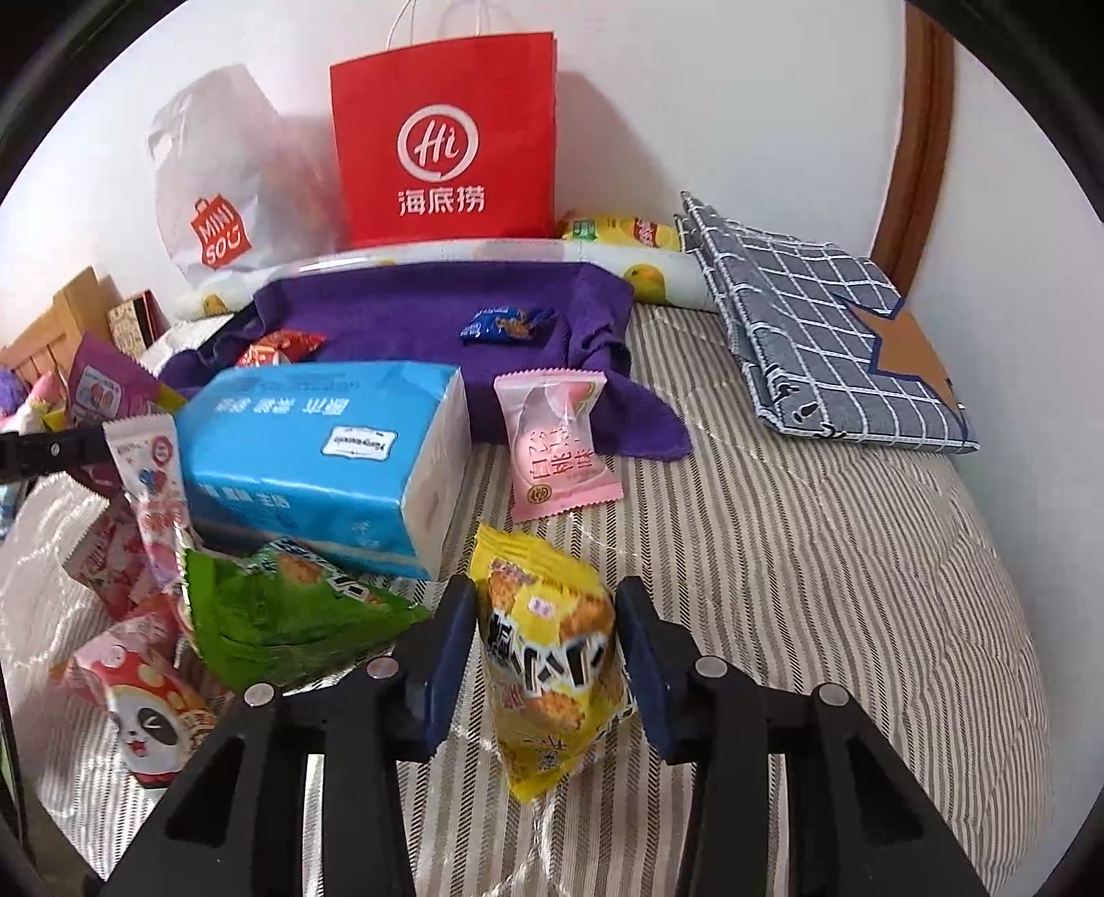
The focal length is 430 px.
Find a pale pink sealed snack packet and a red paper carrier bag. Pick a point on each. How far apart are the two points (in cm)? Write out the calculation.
Pale pink sealed snack packet: at (558, 441), depth ≈ 19.4 cm
Red paper carrier bag: at (445, 138), depth ≈ 30.1 cm
Difference in the image plane ≈ 32.7 cm
Depth difference = 30.1 - 19.4 = 10.7 cm
Straight-line distance = sqrt(difference in the image plane^2 + depth difference^2) = sqrt(32.7^2 + 10.7^2) = 34.4 cm
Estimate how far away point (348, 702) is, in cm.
6.4
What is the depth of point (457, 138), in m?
0.302
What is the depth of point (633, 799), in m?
0.114
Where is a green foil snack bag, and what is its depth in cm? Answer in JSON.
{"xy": [277, 614], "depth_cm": 10.9}
